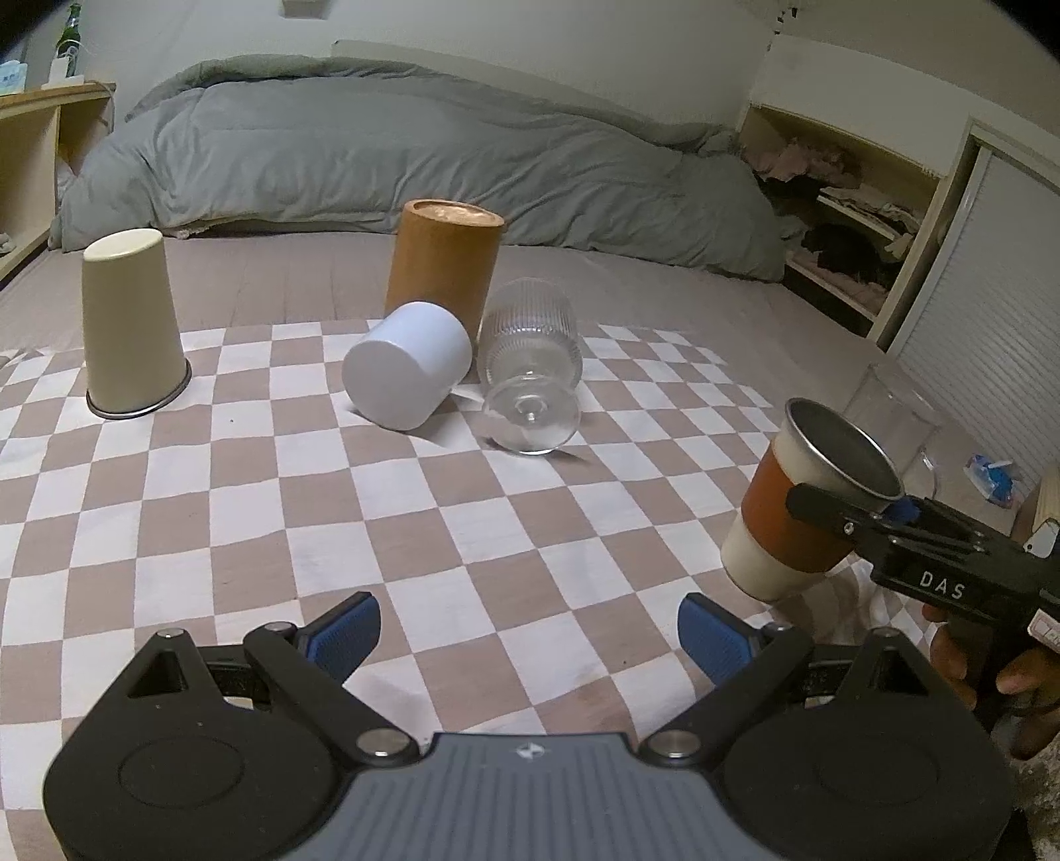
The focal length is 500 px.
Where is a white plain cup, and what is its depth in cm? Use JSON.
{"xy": [403, 369], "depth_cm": 26.4}
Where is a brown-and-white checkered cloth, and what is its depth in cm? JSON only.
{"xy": [528, 584], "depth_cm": 23.6}
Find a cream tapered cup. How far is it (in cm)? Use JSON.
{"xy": [138, 365], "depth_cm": 22.7}
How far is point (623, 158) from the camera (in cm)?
107.5
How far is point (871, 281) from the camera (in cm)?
123.7
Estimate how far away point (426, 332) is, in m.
0.273
